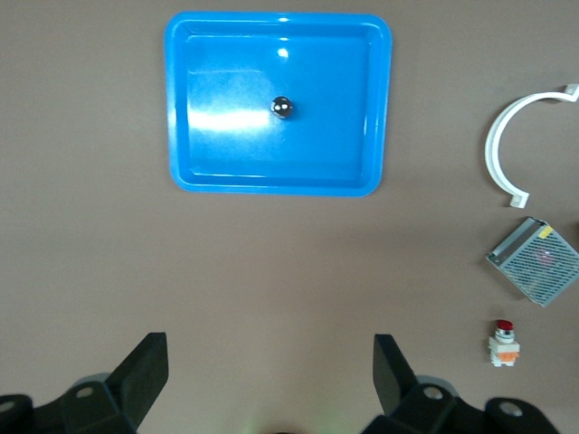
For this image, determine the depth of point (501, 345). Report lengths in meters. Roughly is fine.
That's 0.61 m.
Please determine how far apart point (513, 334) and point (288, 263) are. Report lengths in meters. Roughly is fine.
I'd say 0.41 m.
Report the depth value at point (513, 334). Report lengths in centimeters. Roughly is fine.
I'd say 60 cm.
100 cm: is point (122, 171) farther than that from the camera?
No.
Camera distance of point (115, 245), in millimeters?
About 613 mm from the camera.
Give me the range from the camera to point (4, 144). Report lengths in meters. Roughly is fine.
0.58 m.
